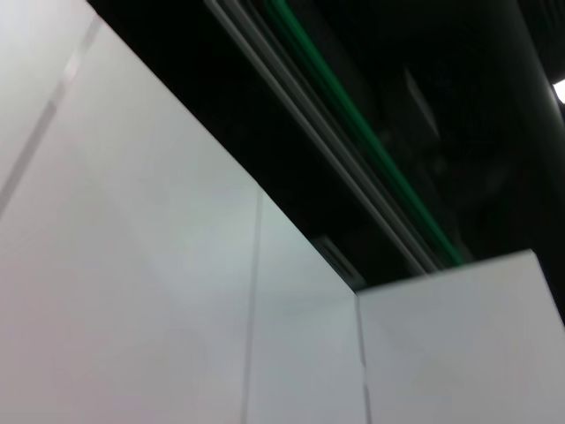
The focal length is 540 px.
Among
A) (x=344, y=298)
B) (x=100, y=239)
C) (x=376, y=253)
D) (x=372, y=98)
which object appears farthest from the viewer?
(x=376, y=253)

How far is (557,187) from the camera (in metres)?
3.184

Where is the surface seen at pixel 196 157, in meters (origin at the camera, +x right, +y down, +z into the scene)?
(-0.129, -0.092, 0.868)

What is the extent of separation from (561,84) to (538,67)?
0.252m

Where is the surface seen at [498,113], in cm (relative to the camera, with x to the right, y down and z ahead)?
(114.5, -52.3, 280.6)

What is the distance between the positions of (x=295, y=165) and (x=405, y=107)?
0.657 metres

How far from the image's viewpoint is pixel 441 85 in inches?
105.80

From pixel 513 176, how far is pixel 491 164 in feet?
0.565

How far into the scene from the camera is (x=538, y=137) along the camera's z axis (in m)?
2.903

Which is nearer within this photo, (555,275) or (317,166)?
(317,166)

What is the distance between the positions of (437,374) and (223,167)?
584mm

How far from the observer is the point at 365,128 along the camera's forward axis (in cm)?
258.1

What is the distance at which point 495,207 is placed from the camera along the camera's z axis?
3347mm

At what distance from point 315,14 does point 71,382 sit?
2132mm

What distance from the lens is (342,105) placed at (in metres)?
2.473

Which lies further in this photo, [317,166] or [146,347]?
[317,166]

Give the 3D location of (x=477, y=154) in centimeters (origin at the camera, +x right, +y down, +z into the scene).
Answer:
(112.0, -33.8, 302.6)

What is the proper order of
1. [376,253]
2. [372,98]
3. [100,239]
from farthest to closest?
[376,253]
[372,98]
[100,239]

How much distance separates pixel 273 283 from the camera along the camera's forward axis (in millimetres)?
941

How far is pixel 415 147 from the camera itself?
300.2 centimetres

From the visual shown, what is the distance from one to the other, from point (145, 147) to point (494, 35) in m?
2.201

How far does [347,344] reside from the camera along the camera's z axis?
1134 millimetres

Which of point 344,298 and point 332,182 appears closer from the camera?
point 344,298
